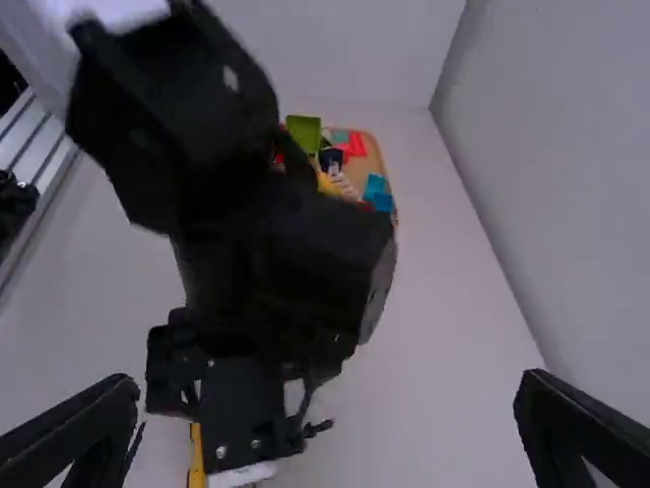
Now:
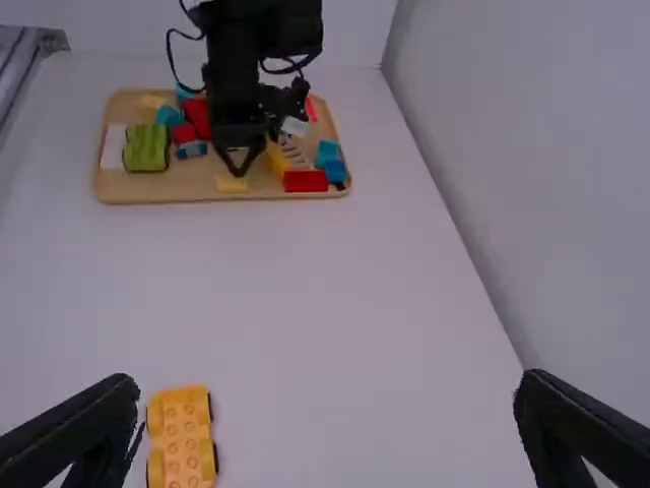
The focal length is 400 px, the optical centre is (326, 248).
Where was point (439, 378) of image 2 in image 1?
[479, 421]
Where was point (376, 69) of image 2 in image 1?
[425, 109]
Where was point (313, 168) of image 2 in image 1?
[361, 200]
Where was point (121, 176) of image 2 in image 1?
hidden
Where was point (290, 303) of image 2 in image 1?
hidden
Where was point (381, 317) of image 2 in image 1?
[422, 352]
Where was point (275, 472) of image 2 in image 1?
out of view
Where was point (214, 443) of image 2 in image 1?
hidden
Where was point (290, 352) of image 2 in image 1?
hidden
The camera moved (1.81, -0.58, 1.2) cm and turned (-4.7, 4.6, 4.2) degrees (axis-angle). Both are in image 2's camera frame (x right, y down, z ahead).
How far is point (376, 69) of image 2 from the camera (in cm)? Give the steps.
Same point in image 1: (425, 109)
Lens distortion: small
Without the rotation = (425, 109) rotated by (4.7, -4.6, -4.2) degrees = (382, 68)
Shift in x = 382 - 376 = 6 px, too small to triangulate
Depth by eye ≈ 89.5 cm
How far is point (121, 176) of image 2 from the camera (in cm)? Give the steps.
Same point in image 1: hidden, so can't triangulate
Depth by eye ≈ 57.4 cm
